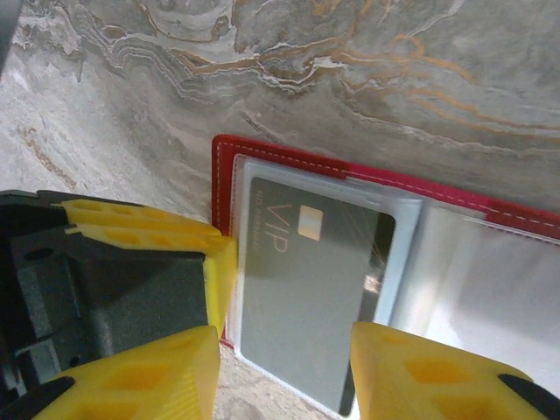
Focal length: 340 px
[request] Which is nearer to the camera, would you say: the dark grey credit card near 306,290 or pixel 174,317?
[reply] pixel 174,317
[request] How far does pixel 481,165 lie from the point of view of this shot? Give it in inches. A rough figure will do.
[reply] 4
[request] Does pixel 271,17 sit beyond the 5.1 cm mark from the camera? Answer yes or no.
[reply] yes
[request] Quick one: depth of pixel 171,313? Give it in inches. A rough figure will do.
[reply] 4
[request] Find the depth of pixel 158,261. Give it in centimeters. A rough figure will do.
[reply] 10
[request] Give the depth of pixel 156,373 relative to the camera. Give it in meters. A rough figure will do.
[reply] 0.07
